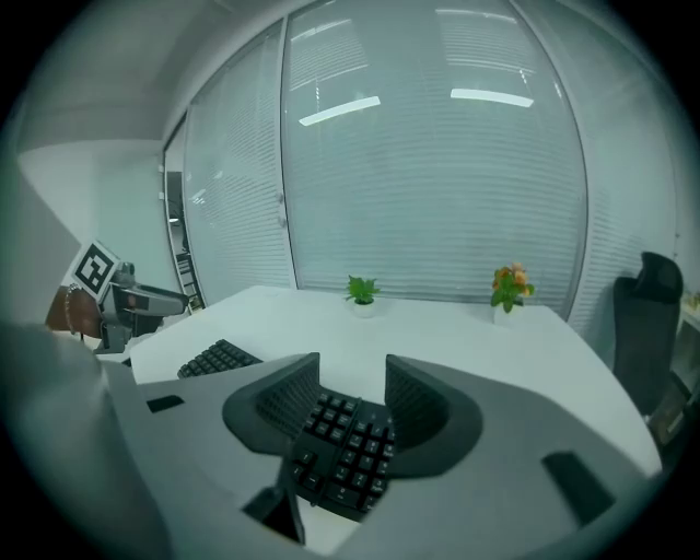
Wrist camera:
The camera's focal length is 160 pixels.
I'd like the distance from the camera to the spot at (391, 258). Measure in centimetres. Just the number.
52.7
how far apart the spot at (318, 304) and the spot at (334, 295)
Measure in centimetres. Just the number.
7.1
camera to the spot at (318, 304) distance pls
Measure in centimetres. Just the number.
53.0
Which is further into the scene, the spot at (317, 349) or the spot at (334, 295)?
spot at (334, 295)
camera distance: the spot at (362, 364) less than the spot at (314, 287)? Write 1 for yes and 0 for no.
1
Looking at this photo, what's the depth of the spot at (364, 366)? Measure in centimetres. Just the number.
28.8
